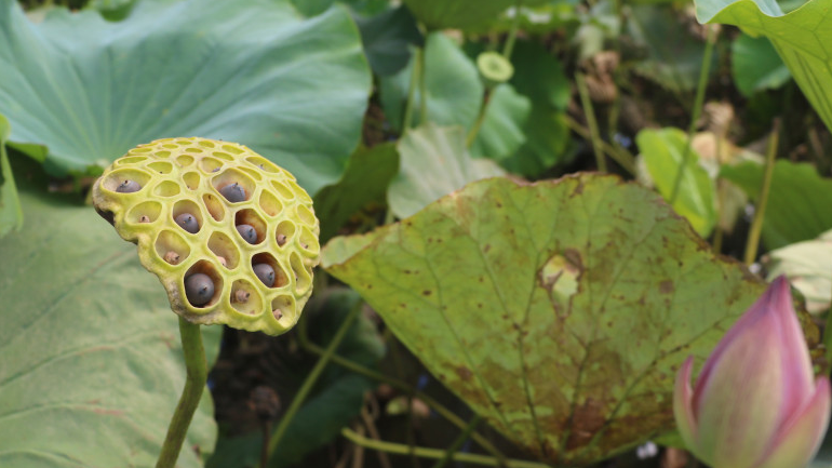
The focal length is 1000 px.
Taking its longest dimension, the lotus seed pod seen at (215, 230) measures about 11.0 cm.
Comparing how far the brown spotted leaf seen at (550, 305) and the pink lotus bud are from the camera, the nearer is the pink lotus bud.
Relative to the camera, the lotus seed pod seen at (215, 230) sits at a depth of 46.2 cm.
